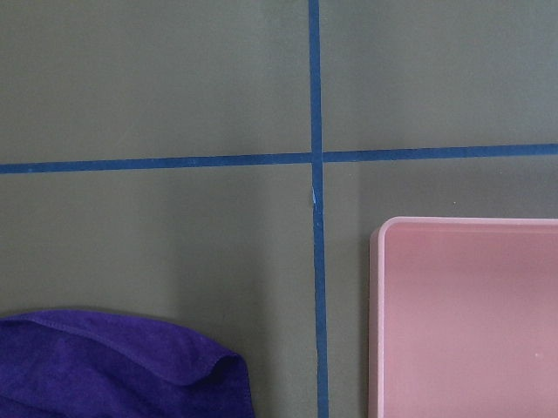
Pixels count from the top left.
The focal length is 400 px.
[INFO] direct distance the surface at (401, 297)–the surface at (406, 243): 5.0 cm.
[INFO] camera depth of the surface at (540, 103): 37.5 cm.
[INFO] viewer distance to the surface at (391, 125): 38.4 cm.
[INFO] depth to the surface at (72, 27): 40.8 cm.
